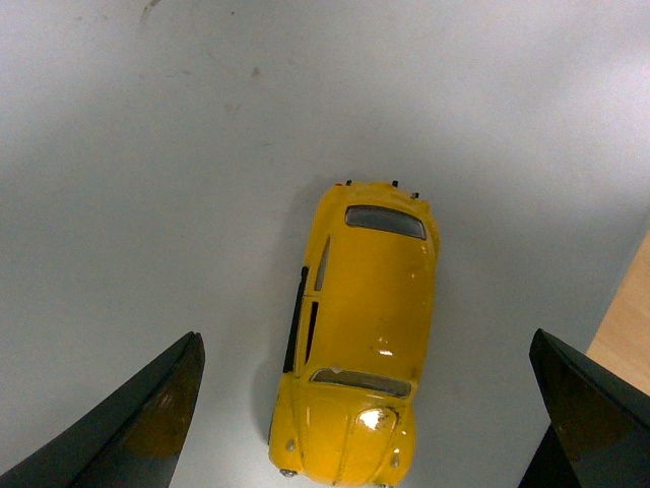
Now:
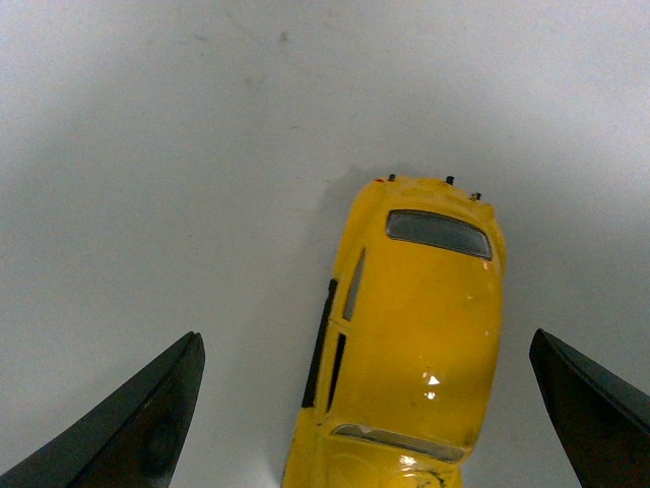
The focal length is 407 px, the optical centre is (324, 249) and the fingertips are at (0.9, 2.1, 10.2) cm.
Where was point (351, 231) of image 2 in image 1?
[318, 225]
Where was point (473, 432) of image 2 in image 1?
[418, 369]
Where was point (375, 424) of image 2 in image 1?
[343, 365]
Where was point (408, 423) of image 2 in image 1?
[369, 363]
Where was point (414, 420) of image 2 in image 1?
[373, 360]
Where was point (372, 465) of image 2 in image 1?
[342, 404]
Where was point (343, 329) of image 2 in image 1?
[315, 298]
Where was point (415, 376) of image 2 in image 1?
[372, 328]
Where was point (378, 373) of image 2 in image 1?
[344, 327]
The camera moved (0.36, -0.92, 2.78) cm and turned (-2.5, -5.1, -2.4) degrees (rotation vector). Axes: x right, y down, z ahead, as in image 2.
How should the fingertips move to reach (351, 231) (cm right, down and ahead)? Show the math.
Match in image 1: (318, 225)
Lens distortion: small
Corrected for the turn = (318, 225) rotated by (2.5, 5.1, 2.4) degrees = (356, 208)
Parallax in y = 208 - 231 = -23 px
Pixels from centre = 208 - 249 = -41 px
Depth = (focal length * move down - pixels from centre * move ahead) / parallax = (407 * (-0.92) - (-41) * 2.78) / (-23) = (-374.44 - (-113.98)) / (-23) = -260.46 / (-23) = 11.3 cm
Right of the camera = (x - centre x) * depth / focal length = (351 - 324) * 11.3 / 407 = 0.7 cm
Down from the camera = (y - centre y) * depth / focal length = (231 - 249) * 11.3 / 407 = -0.5 cm
From the fingertips = (right, down, depth) - fingertips = (0.7, -0.5, 11.3) - (0.9, 2.1, 10.2) = (-0.2, -2.6, 1.1) cm
Would closing now pinch that exact spot? no
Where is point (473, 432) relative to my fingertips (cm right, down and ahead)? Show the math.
Match in image 1: (418, 369)
Lens distortion: small
Corrected for the turn = (418, 369) rotated by (2.5, 5.1, 2.4) degrees = (451, 357)
Parallax in y = 357 - 432 = -75 px
Pixels from centre = 357 - 249 = 108 px
Depth = (focal length * move down - pixels from centre * move ahead) / parallax = (407 * (-0.92) - 108 * 2.78) / (-75) = (-374.44 - 300.24) / (-75) = -674.68 / (-75) = 9.0 cm
Right of the camera = (x - centre x) * depth / focal length = (473 - 324) * 9.0 / 407 = 3.3 cm
Down from the camera = (y - centre y) * depth / focal length = (432 - 249) * 9.0 / 407 = 4.0 cm
From the fingertips = (right, down, depth) - fingertips = (3.3, 4.0, 9.0) - (0.9, 2.1, 10.2) = (2.4, 1.9, -1.2) cm
Would closing now pinch that exact spot? maybe
